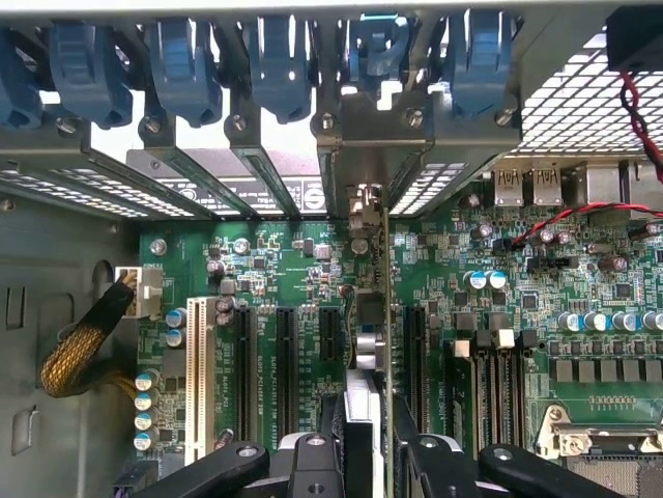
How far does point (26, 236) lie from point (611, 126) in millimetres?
207

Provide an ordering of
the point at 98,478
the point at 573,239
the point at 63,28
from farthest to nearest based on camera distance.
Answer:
1. the point at 573,239
2. the point at 98,478
3. the point at 63,28

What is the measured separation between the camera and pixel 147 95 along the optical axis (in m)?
0.09

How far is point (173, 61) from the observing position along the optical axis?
0.08 metres

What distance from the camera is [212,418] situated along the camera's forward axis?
0.20 meters

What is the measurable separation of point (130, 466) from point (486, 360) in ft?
0.58

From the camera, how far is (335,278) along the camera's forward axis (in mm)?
203

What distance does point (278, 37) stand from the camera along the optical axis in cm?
8.0

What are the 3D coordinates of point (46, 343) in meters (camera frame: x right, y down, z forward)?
(-0.107, 0.034, 0.152)

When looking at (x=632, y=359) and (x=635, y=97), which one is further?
(x=632, y=359)

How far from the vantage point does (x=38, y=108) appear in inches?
3.60

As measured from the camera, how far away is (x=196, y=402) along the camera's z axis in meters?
0.19

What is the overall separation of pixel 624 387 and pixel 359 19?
21.0cm

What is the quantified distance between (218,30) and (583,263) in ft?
0.65

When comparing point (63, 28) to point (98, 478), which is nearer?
point (63, 28)

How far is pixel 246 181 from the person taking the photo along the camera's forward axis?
0.664 feet

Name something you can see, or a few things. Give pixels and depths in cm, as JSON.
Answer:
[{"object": "gpu", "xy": [375, 333], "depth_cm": 15.1}]

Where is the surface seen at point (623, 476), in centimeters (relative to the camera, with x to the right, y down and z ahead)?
(13.8, 10.5, 19.1)
